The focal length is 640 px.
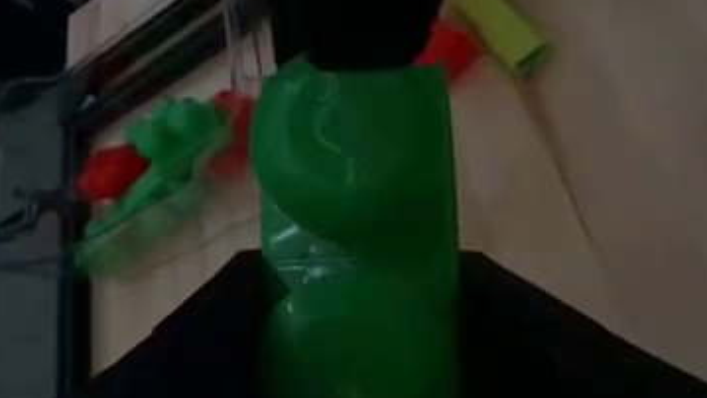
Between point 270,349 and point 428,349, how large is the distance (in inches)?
0.80

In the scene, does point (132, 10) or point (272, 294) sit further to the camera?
point (132, 10)

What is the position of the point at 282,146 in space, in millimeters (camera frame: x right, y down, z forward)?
(-10, -7, 85)

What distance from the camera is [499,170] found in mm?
373

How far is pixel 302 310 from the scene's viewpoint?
0.270 feet

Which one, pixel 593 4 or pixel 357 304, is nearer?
pixel 357 304

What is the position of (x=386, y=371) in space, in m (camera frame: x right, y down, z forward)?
(0.004, 0.022, 0.081)

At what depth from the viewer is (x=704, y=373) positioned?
0.293 meters

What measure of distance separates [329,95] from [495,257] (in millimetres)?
288

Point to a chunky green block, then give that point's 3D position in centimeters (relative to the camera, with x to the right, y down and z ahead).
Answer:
(357, 265), at (0.0, 0.9, 8.9)

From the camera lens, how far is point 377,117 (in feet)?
0.278

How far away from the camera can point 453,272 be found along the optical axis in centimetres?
9.2

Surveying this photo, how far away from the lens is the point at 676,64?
1.114ft

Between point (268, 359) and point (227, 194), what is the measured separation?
408 millimetres

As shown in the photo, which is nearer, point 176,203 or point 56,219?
point 176,203

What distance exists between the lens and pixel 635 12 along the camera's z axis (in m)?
0.359

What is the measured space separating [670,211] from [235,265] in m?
0.283

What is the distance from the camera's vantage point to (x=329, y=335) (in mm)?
81
